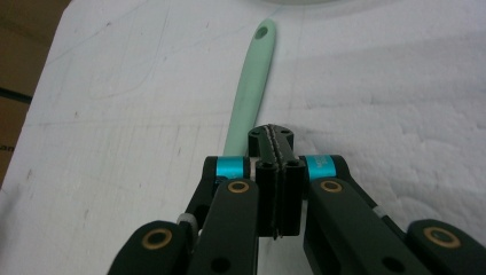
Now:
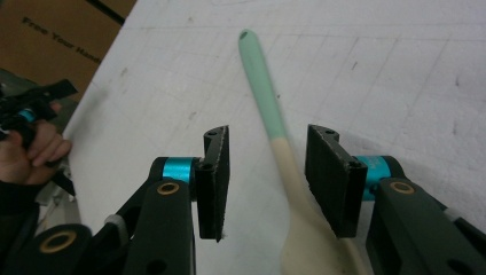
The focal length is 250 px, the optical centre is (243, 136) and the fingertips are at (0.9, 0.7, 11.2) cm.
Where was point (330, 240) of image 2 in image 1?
out of view
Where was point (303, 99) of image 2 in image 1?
[154, 185]
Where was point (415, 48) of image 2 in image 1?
[208, 133]
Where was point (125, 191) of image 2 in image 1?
out of view
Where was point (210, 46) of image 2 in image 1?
[92, 141]
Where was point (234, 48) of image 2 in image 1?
[108, 142]
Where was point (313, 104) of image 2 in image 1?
[160, 189]
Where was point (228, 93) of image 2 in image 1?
[108, 187]
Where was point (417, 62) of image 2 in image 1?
[210, 144]
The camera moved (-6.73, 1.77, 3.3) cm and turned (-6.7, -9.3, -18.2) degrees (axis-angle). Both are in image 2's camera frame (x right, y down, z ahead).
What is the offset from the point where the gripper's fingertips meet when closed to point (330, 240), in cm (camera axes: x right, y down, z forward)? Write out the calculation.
Same point in image 1: out of view, so can't triangulate
Depth by eye ≈ 9.2 cm
Right of the camera = (x - centre x) × depth / focal length = (330 - 243) × 9.2 / 250 = 3.2 cm
Down from the camera = (y - centre y) × depth / focal length = (240 - 136) × 9.2 / 250 = 3.8 cm
From the fingertips = (right, down, depth) - fingertips = (3.2, 3.8, 9.2) - (0.9, 0.7, 11.2) = (2.3, 3.1, -2.0) cm
Between the fingers? no
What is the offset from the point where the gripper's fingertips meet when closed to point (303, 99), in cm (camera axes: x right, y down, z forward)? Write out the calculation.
Same point in image 1: (154, 185)
Lens distortion: small
Without the rotation = (154, 185) rotated by (6.7, 9.3, 18.2) degrees = (192, 132)
Shift in x = 192 - 303 = -111 px
Pixels from centre = 192 - 243 = -51 px
Depth = (focal length × move right - pixels from centre × move ahead) / shift = (250 × (-6.73) - (-51) × 3.3) / (-111) = (-1682.5 - (-168.3)) / (-111) = -1514.2 / (-111) = 13.6 cm
Right of the camera = (x - centre x) × depth / focal length = (303 - 243) × 13.6 / 250 = 3.3 cm
Down from the camera = (y - centre y) × depth / focal length = (99 - 136) × 13.6 / 250 = -2.0 cm
From the fingertips = (right, down, depth) - fingertips = (3.3, -2.0, 13.6) - (0.9, 0.7, 11.2) = (2.4, -2.7, 2.4) cm
Between the fingers? no
